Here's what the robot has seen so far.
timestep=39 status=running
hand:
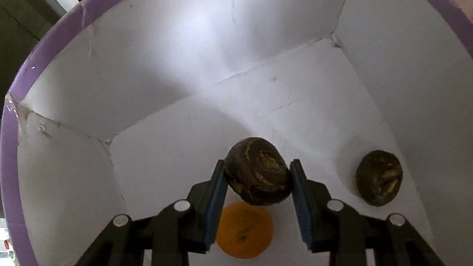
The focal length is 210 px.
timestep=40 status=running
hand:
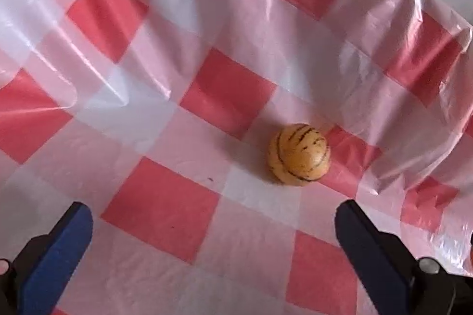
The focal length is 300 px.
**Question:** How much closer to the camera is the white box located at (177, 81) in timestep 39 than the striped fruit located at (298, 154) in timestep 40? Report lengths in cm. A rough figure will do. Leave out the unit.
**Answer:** 4

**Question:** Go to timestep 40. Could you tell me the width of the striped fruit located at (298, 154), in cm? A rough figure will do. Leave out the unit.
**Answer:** 4

